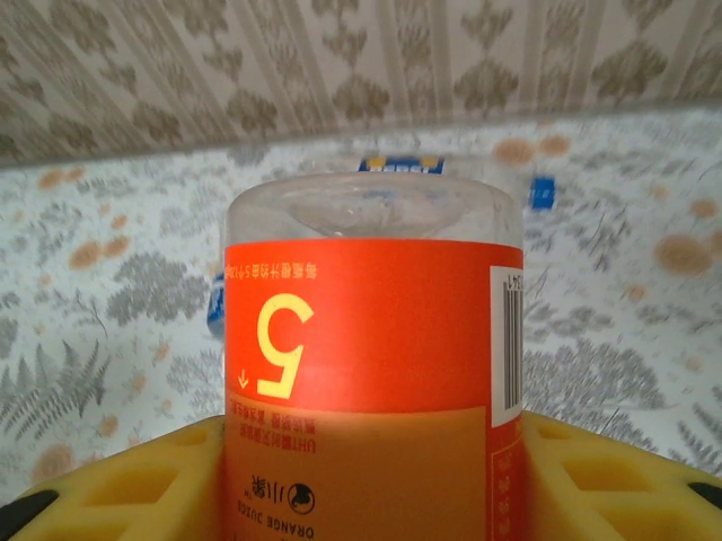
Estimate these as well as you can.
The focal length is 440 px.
Depth estimate for the spot at pixel [56, 320], please. Round it. Spell it out.
=> nineteen inches
Is the spot at pixel [512, 381] nearer than 7 inches to the camera or not?
=> yes
I'd like the distance from the camera to the spot at pixel [89, 420]. Round it. Spell it out.
=> sixteen inches
So how far is the orange label seen at [372, 373] from the spot at pixel [68, 348]? Round it. Spell it out.
=> twenty inches
Tell me which of the spot at pixel [68, 348] and the orange label seen at [372, 373] is more distant from the lens.
=> the spot at pixel [68, 348]
